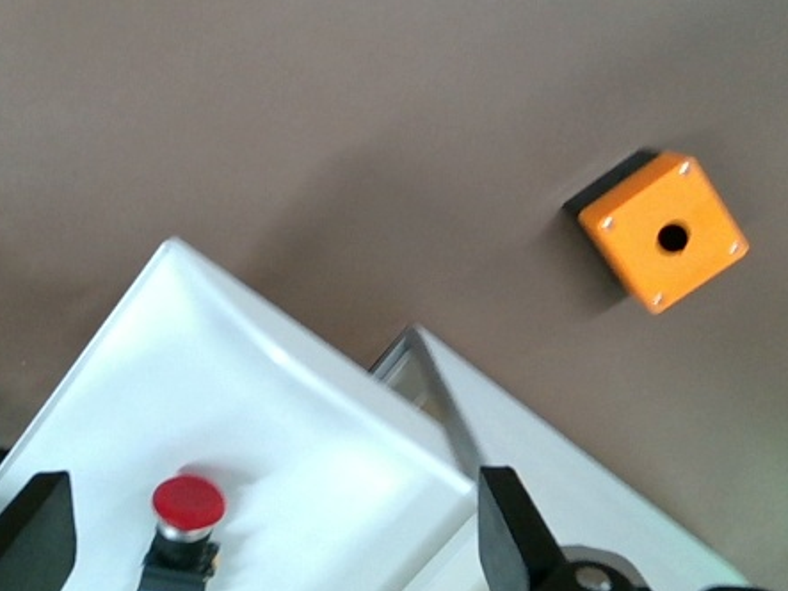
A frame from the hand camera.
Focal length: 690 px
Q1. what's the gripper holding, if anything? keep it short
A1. nothing

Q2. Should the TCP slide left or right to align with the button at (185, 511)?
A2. left

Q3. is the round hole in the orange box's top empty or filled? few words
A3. empty

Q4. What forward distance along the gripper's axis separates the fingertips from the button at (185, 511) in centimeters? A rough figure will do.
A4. 17 cm

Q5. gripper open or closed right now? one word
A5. Open

